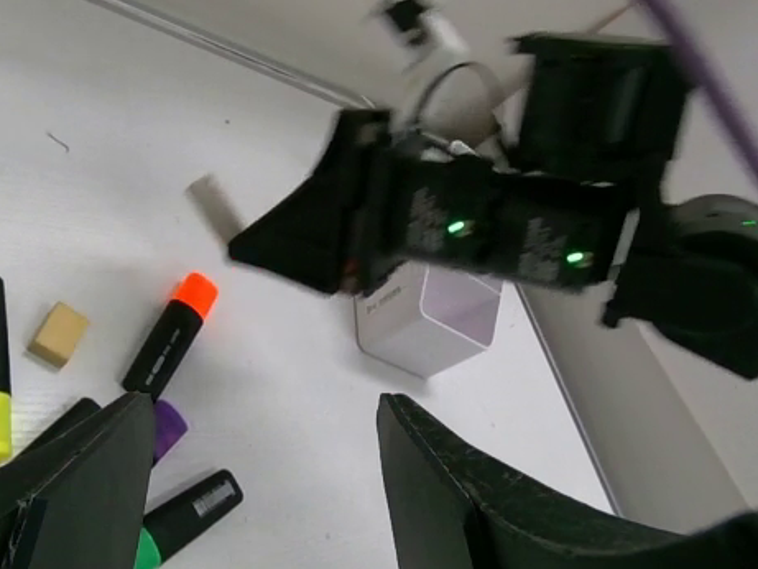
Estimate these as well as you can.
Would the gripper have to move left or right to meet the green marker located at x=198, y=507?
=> Left.
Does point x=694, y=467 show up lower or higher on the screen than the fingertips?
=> Lower.
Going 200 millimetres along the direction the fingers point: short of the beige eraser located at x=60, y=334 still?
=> No.
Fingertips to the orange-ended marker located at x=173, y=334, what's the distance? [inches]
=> About 10.7 inches.
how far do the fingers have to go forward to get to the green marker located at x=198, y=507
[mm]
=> About 75 millimetres.
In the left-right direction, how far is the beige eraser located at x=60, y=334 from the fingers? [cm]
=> Left by 12.4 centimetres.
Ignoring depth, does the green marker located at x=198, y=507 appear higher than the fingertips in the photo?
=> No.
